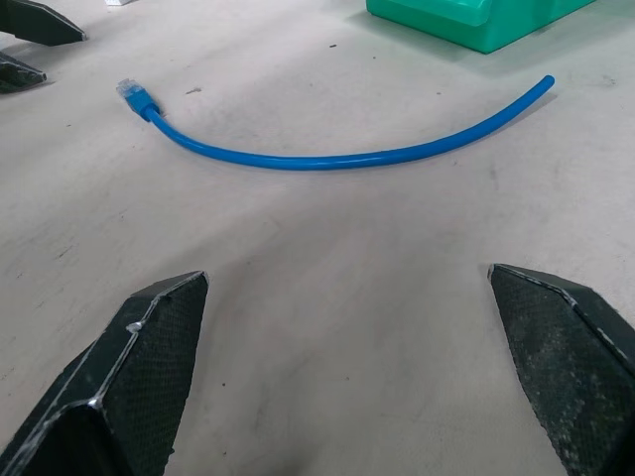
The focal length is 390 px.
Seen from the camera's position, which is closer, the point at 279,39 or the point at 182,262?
the point at 182,262

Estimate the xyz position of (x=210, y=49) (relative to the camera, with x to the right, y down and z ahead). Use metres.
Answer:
(-0.064, -0.120, 0.246)

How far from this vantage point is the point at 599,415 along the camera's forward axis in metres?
0.062

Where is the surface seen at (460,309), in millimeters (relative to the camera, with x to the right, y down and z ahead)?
(39, 19, 102)

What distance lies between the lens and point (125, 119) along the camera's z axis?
0.654 ft

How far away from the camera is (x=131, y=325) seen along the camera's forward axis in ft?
0.224

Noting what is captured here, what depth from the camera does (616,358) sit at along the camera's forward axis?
0.197ft

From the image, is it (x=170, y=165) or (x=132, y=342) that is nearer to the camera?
(x=132, y=342)

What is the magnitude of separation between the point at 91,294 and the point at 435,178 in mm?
119

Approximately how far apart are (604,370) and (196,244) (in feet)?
0.367

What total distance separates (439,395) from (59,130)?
0.217m

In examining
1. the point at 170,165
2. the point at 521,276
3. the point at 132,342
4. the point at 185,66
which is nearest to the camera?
the point at 132,342

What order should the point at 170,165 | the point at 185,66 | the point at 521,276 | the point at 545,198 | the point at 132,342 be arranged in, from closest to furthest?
the point at 132,342
the point at 521,276
the point at 545,198
the point at 170,165
the point at 185,66

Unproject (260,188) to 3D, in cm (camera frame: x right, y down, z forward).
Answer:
(-1.9, -1.8, 14.6)

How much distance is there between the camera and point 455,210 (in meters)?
0.124

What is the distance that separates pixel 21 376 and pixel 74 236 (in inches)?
2.14

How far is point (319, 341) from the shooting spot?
0.102 m

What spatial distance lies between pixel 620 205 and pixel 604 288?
0.108 ft

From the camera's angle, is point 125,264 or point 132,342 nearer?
point 132,342

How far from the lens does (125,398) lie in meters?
0.062

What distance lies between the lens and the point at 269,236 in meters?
0.129

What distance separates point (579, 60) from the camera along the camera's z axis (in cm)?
17.3

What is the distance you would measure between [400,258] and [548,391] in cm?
5.1
